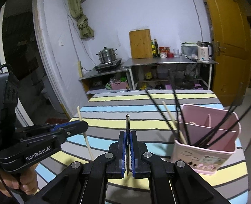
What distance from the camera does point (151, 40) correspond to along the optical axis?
128.6cm

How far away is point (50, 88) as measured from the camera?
1565 mm

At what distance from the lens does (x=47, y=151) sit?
75 mm

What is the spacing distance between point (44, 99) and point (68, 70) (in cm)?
226.0

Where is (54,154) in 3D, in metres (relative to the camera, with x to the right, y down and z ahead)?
(-0.295, 0.213, 0.330)

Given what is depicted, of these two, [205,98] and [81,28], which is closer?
[205,98]

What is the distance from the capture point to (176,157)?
0.201m

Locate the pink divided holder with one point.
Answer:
[227, 147]

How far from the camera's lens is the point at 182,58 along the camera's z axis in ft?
3.682

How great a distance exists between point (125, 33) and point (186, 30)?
2.975 feet

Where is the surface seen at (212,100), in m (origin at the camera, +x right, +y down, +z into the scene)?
(0.427, -0.013, 0.397)

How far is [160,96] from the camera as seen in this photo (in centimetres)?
52.5

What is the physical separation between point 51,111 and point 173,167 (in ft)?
9.372

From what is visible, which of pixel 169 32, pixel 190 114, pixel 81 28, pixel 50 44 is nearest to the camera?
pixel 190 114

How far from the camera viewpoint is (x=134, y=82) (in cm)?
136.5

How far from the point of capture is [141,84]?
158.4cm

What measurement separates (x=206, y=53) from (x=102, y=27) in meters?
1.499

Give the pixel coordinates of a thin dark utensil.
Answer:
[127,122]

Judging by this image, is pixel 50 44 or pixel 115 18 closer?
pixel 50 44
